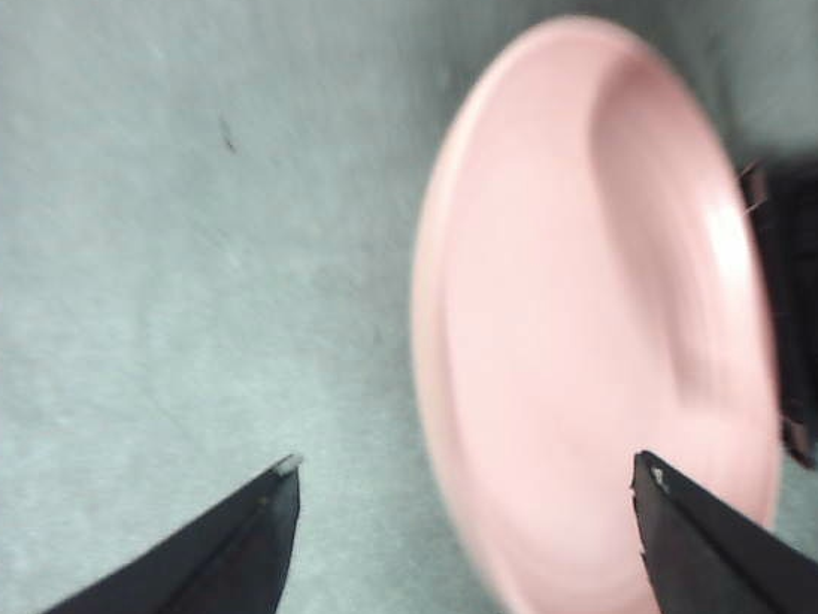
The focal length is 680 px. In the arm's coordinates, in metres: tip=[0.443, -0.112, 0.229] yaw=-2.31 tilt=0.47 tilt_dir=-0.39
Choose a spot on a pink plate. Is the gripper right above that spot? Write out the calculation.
Pink plate: pixel (591, 323)
Where the gripper would land: (520, 432)
Offset right in the image ≈ 0.023 m
Offset up in the image ≈ 0.036 m
Image right, in the arm's axes = (cos(yaw), sin(yaw)) = (cos(-2.31), sin(-2.31)) = (-0.674, -0.739)
Image up, in the arm's axes = (-sin(yaw), cos(yaw)) = (0.739, -0.674)
Move = offset right × image right + offset up × image up = 0.023 × (-0.674, -0.739) + 0.036 × (0.739, -0.674) = (0.011, -0.041) m
Target = tip + move = (0.443, -0.112) + (0.011, -0.041) = (0.454, -0.153) m
Distance to move = √(0.011² + (-0.041)²) = 0.042 m
Lined up (within 0.02 m)? 0.042 ≥ 0.02, so no
